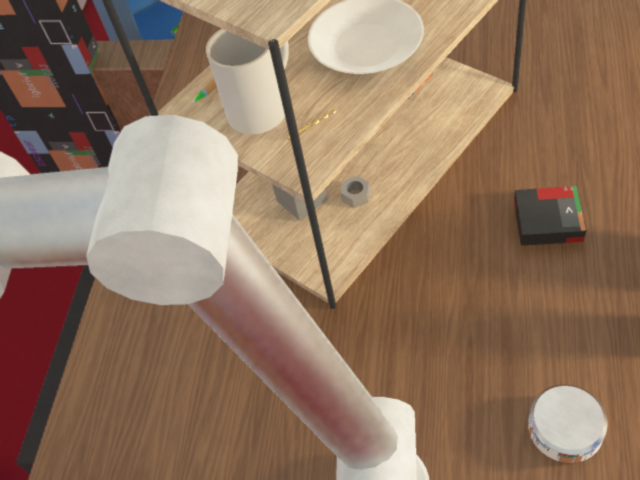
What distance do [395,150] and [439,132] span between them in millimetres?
74

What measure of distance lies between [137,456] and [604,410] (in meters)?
0.560

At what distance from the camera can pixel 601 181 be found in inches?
45.03

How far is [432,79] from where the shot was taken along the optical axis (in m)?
1.288

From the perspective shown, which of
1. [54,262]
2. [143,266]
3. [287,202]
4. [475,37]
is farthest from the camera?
[475,37]

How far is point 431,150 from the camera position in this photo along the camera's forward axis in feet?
3.946

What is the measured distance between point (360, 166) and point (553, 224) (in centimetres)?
29.5

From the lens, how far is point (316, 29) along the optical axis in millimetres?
1025

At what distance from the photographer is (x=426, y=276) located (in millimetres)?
1090

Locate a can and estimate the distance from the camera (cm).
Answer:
(567, 423), 91.2 cm

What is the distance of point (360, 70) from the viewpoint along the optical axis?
0.977m

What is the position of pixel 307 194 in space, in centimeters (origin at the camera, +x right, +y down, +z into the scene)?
(-1.4, -5.0, 87.9)

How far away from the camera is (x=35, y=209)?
1.628 ft

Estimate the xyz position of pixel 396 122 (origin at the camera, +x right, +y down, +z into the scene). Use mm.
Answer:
(118, -182, 1245)

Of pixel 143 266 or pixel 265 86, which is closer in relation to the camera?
pixel 143 266

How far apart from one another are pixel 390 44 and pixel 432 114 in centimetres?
25.1

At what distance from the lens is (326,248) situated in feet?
3.687

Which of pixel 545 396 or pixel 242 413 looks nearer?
pixel 545 396

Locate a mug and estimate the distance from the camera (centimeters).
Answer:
(246, 82), 89.2 centimeters
